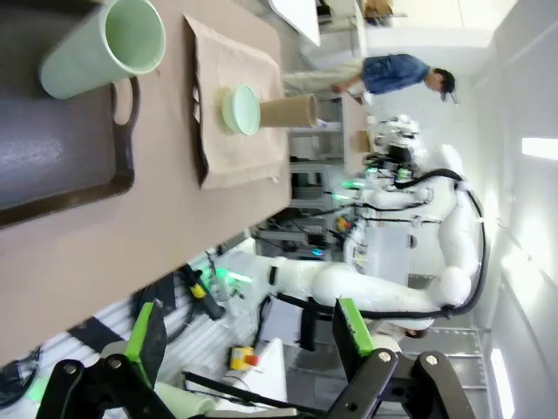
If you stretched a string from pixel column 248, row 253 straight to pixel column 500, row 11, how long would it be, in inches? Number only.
184

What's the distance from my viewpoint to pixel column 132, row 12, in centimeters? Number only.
27

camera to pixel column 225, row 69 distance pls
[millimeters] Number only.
665

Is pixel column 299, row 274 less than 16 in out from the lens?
Nope

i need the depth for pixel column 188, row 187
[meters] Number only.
0.60

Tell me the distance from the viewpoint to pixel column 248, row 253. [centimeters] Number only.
100

